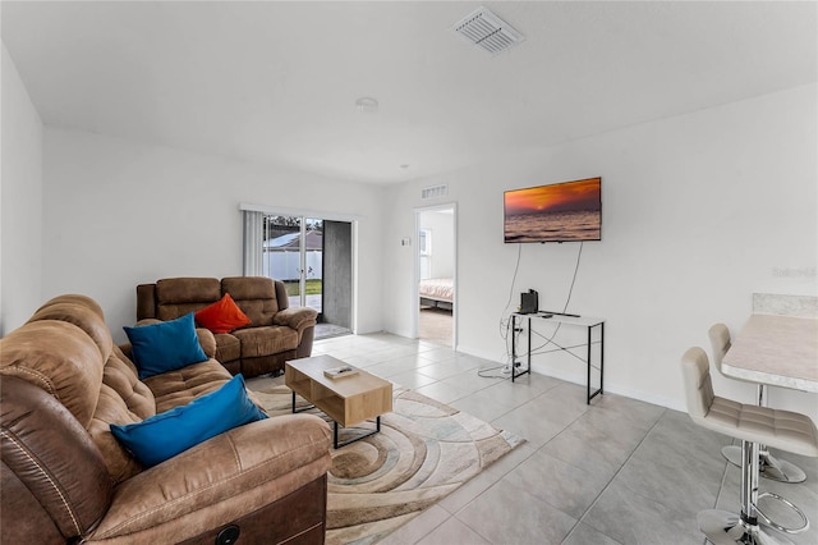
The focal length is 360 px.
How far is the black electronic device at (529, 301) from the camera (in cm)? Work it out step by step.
Edge pixels: (529, 289), (529, 314)
True size ≈ 27.5 cm
Size in pixels = 314 − 289 = 25 px
Distance from the camera = focal length × true size / size in pixels = 360 × 27.5 / 25 = 396.0 cm
